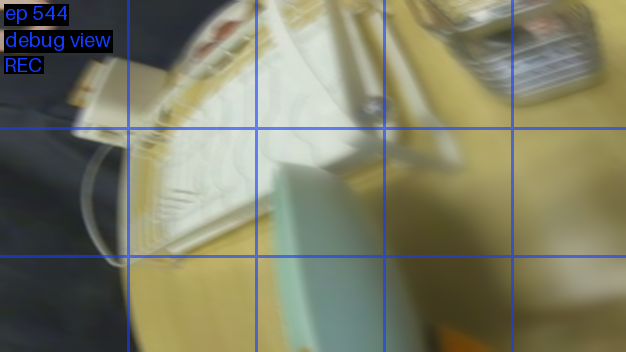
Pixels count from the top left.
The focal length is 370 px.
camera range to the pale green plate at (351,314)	8.6 cm
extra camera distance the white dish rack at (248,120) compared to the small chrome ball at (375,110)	25.8 cm
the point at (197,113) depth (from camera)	53.4 cm
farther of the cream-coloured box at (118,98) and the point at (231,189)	The cream-coloured box at (118,98)
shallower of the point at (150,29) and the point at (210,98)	The point at (210,98)
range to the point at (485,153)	22.8 cm
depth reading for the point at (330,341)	8.0 cm
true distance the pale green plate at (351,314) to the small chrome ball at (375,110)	11.7 cm
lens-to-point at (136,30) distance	70.0 cm
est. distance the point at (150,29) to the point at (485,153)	76.3 cm
